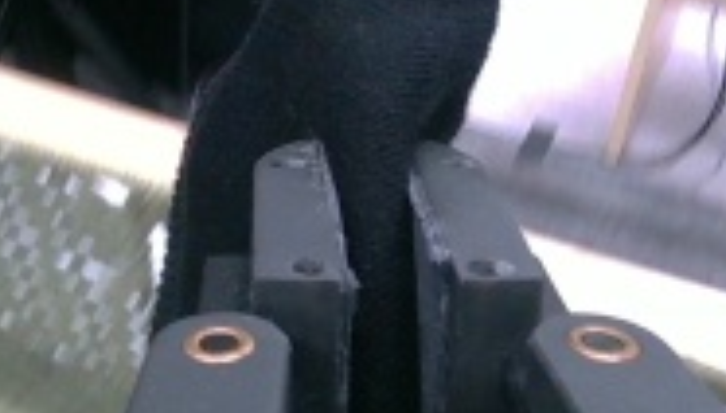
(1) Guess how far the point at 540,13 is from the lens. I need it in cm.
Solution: 210.1cm.
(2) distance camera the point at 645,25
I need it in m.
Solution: 1.444m.
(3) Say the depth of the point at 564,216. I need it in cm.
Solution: 151.7cm.
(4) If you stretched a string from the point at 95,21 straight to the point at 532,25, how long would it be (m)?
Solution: 1.040m.
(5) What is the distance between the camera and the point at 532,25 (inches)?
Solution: 80.8in.
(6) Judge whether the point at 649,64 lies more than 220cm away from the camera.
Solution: Nope.
